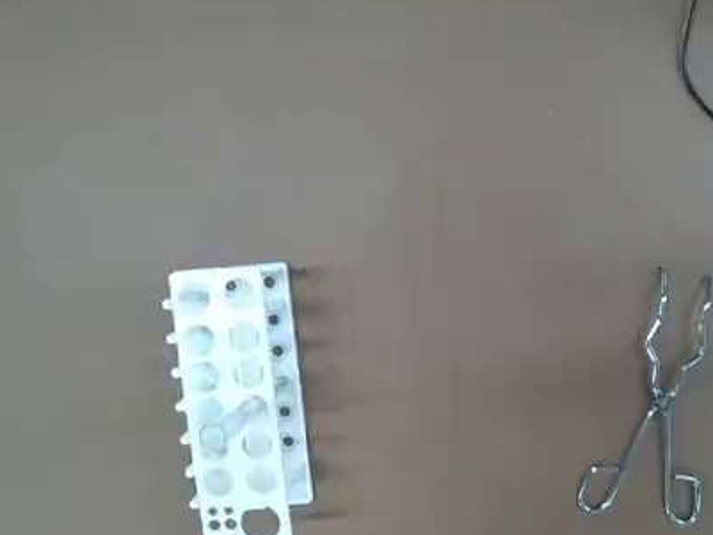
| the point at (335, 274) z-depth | 612mm |
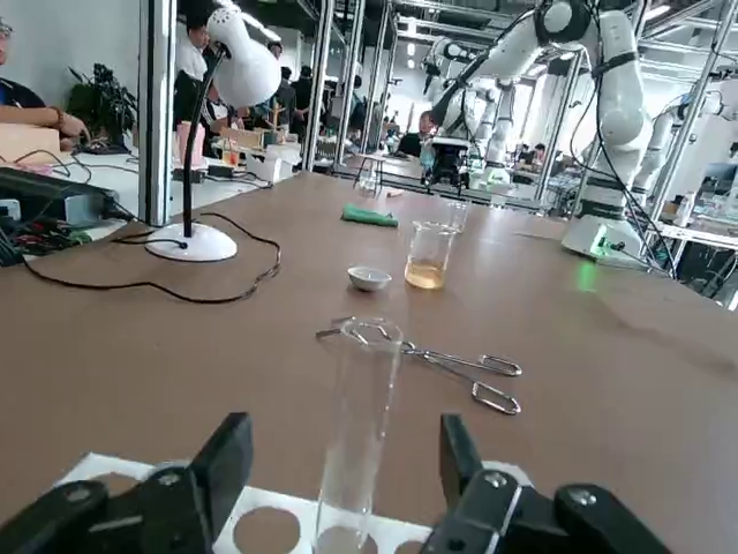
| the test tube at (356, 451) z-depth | 132mm |
